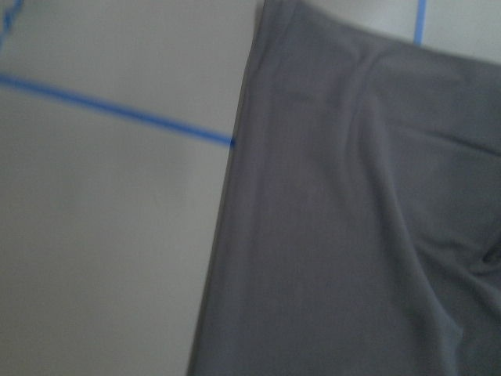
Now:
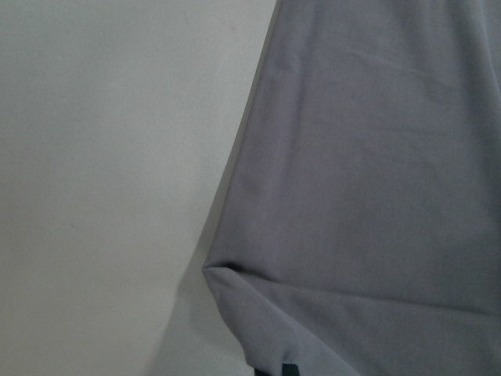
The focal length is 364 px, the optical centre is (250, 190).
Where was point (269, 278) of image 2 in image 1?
out of view
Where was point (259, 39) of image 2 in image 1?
[213, 209]
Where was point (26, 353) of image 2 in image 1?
out of view
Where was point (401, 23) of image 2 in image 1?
[323, 178]
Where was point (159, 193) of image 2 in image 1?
[145, 347]
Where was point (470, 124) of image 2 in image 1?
[380, 253]
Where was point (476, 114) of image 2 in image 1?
[384, 244]
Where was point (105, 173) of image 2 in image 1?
[102, 337]
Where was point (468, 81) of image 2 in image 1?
[377, 218]
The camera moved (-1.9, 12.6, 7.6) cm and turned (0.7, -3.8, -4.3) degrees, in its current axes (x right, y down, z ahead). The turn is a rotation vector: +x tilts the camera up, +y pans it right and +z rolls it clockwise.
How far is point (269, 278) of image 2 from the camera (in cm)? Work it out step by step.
Match in image 1: out of view, so can't triangulate
Depth by eye ≈ 22.5 cm
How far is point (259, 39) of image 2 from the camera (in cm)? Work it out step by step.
Match in image 1: (213, 209)
Lens distortion: small
With the camera's turn undone = (213, 209) rotated by (-0.7, 3.8, 4.3) degrees = (236, 211)
Parallax in y = 211 − 39 = 172 px
Pixels from centre = 211 − 190 = 21 px
Depth = (focal length × move down − pixels from centre × move ahead) / parallax = (364 × 12.6 − 21 × 7.6) / 172 = (4586.4 − 159.6) / 172 = 4426.8 / 172 = 25.7 cm
